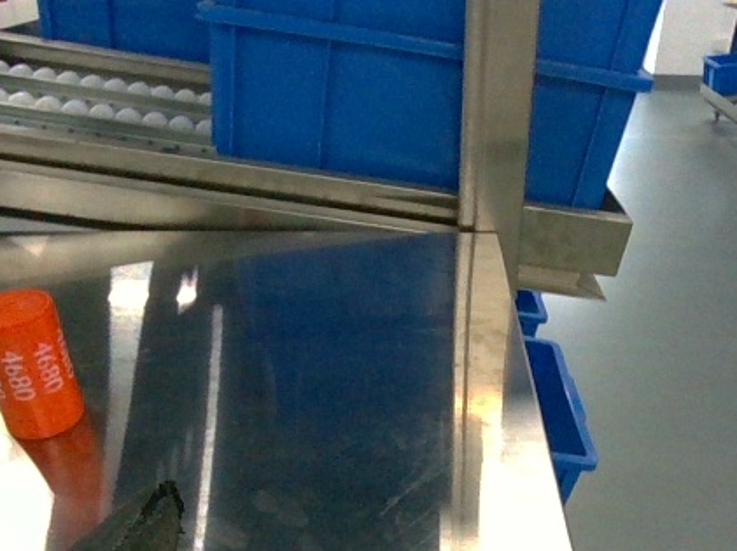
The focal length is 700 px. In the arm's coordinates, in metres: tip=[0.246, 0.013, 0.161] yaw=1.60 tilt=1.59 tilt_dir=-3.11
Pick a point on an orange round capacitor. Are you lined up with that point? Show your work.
Orange round capacitor: pixel (16, 324)
Spot straight below the gripper: below the picture
Error right in the picture ≈ -0.226 m
Error up in the picture ≈ 0.269 m
Picture right, in the arm's axes = (cos(yaw), sin(yaw)) = (cos(1.60), sin(1.60)) = (-0.029, 1.000)
Picture up, in the arm's axes = (-sin(yaw), cos(yaw)) = (-1.000, -0.029)
Move = error right · picture right + error up · picture up = -0.226 · (-0.029, 1.000) + 0.269 · (-1.000, -0.029) = (-0.262, -0.234) m
Target = tip + move = (0.246, 0.013) + (-0.262, -0.234) = (-0.016, -0.221) m
Distance to move = √((-0.262)² + (-0.234)²) = 0.351 m
Lined up (within 0.02 m)? 0.351 ≥ 0.02, so no
